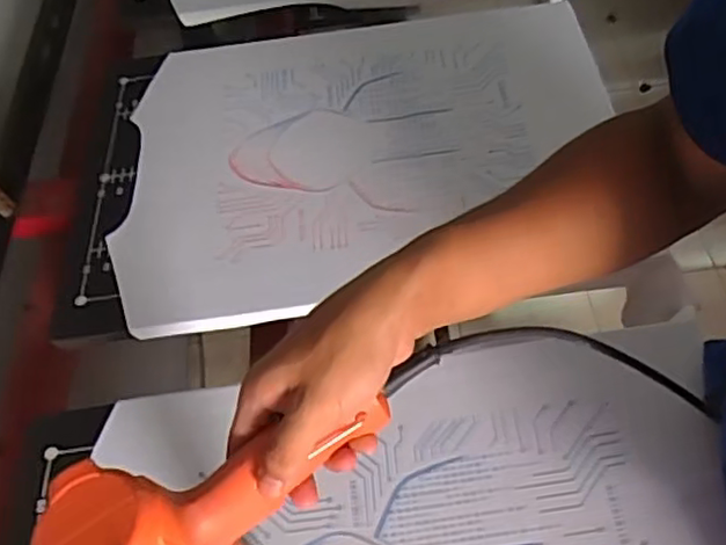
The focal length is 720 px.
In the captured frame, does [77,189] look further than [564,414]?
Yes

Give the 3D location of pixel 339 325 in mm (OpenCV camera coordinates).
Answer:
(-11, 27, 380)

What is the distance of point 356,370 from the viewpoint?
0.374m

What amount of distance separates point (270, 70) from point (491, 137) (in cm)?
30.2

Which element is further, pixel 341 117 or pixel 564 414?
pixel 341 117

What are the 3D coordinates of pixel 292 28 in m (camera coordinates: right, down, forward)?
(-0.092, -0.322, 0.935)

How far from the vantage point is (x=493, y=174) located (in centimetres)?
78.3

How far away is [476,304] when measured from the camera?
42.1 cm

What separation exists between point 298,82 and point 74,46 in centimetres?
33.5

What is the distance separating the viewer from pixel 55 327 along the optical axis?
2.387ft

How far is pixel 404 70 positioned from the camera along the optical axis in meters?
0.865

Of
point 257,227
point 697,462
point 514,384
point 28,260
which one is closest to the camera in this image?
point 697,462

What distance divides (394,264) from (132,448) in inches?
14.41

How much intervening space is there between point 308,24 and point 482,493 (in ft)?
2.104

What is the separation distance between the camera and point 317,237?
0.743m

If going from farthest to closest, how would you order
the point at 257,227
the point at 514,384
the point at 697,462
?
the point at 257,227
the point at 514,384
the point at 697,462

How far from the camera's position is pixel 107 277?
748 mm

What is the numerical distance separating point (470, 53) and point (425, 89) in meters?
0.085

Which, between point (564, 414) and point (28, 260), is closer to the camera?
point (564, 414)

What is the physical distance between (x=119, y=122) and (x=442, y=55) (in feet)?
1.300

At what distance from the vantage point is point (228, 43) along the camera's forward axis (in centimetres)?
96.6

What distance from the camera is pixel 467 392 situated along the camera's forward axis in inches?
24.53

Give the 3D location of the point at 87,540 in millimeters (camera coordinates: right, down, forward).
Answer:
(-133, 129, 370)
